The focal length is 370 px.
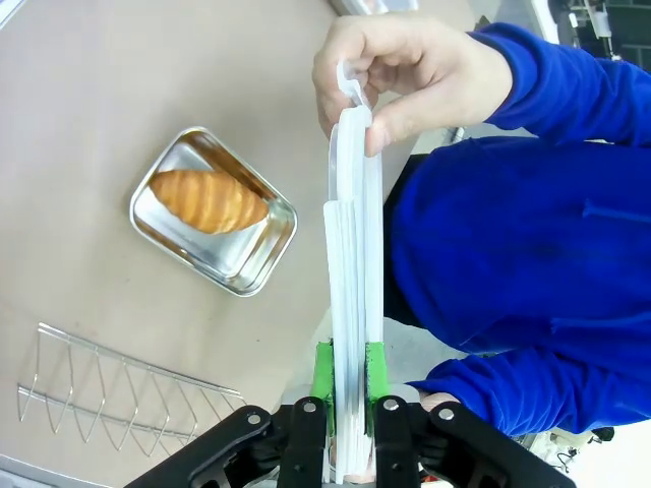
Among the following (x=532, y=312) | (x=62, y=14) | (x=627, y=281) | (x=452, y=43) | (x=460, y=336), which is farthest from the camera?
(x=460, y=336)

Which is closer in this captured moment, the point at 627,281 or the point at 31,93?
the point at 31,93

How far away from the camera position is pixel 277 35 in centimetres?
41.5

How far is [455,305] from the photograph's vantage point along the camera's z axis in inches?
19.89

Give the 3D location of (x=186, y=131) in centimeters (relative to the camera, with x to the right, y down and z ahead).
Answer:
(-13.9, -13.1, 36.1)

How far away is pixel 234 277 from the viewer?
1.441 ft

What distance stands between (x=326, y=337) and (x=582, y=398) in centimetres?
37.3

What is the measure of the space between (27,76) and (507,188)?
0.592 metres

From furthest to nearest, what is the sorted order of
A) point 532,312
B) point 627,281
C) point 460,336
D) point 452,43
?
point 460,336, point 532,312, point 627,281, point 452,43

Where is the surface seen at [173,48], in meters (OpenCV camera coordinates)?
(-0.163, -0.234, 0.352)

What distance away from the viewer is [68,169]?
316 mm

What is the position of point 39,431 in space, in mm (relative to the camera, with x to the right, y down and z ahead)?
(-335, 211, 317)

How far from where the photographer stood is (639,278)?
0.315 meters

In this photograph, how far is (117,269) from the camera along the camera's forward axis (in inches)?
14.24

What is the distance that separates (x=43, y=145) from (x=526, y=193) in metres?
0.567

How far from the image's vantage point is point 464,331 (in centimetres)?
50.4

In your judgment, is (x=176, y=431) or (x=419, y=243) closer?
(x=176, y=431)

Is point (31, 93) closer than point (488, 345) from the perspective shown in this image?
Yes

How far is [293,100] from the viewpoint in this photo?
0.445m

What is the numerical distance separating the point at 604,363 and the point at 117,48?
2.229 feet

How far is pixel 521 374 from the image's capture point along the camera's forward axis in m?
0.374

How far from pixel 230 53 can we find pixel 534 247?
1.450 feet

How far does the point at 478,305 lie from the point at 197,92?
44.8 cm
